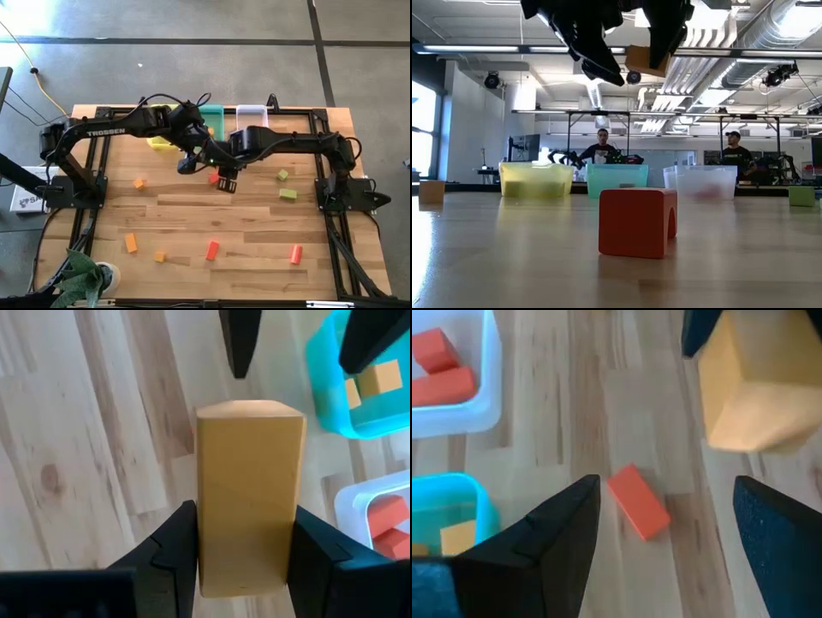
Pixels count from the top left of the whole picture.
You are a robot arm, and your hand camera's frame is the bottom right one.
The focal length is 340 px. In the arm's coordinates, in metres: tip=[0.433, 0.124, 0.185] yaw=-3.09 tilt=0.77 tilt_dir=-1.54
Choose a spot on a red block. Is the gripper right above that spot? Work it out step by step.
Red block: pixel (640, 502)
Where the gripper would land: (651, 549)
Offset right in the picture ~ -0.009 m
Offset up in the picture ~ 0.038 m
Picture right, in the arm's axes = (cos(yaw), sin(yaw)) = (cos(-3.09), sin(-3.09)) = (-0.999, -0.052)
Picture up, in the arm's axes = (-sin(yaw), cos(yaw)) = (0.052, -0.999)
Move = offset right * picture right + offset up * picture up = -0.009 * (-0.999, -0.052) + 0.038 * (0.052, -0.999) = (0.011, -0.037) m
New position = tip + move = (0.433, 0.124) + (0.011, -0.037) = (0.444, 0.087) m
Length of the move = sqrt(0.011**2 + (-0.037)**2) = 0.039 m
Lined up (within 0.02 m)? 0.039 >= 0.02, so no
